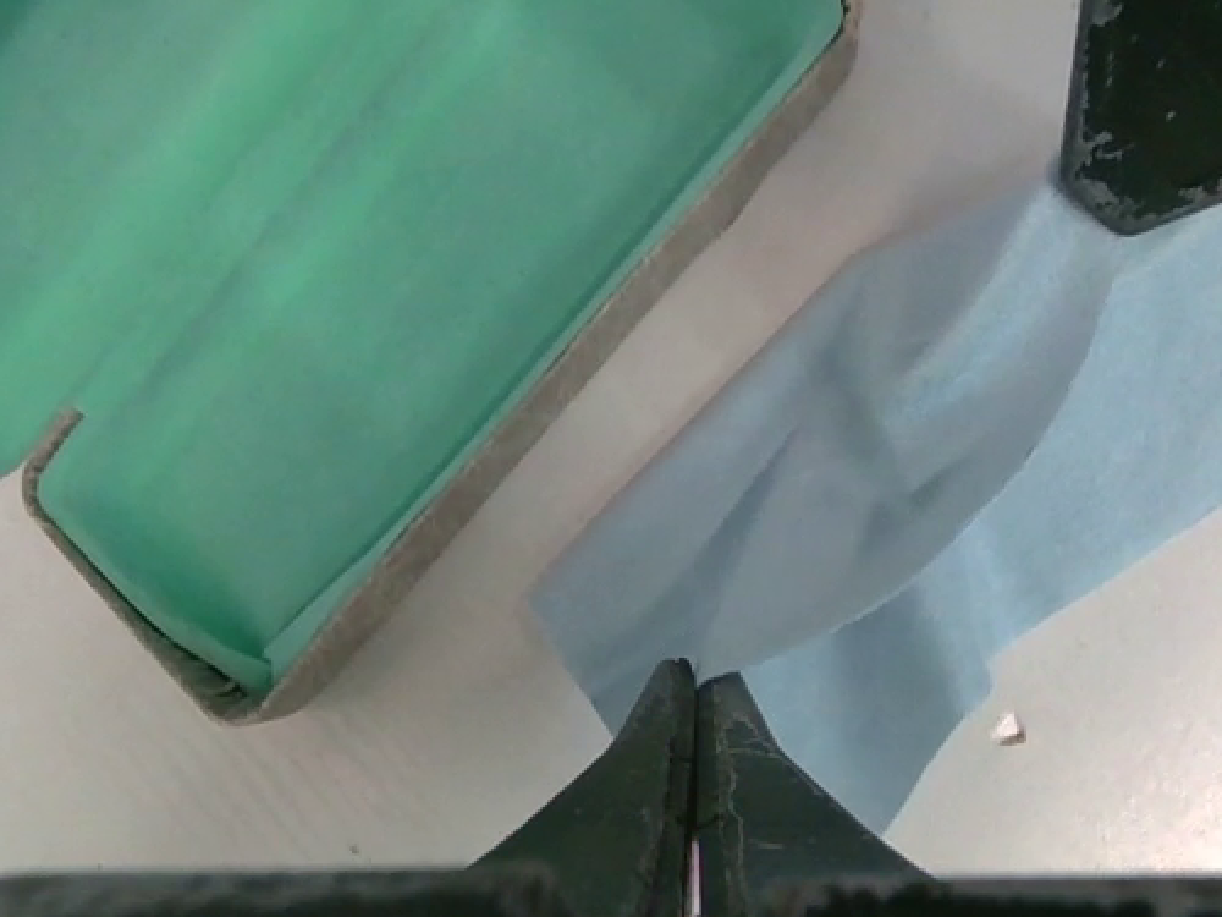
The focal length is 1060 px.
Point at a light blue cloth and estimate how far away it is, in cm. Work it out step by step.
Position in the image: (1037, 385)
Edge pixels: (802, 312), (1059, 607)
Size in pixels = √((1059 − 802)² + (607 − 312)²) = 391 px
Real size ≈ 6.5 cm
Distance from the camera = focal length × real size ÷ size in pixels = 1060 × 6.5 ÷ 391 = 17.6 cm
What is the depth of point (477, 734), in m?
0.19
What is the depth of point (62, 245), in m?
0.17
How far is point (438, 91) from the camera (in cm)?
19.4
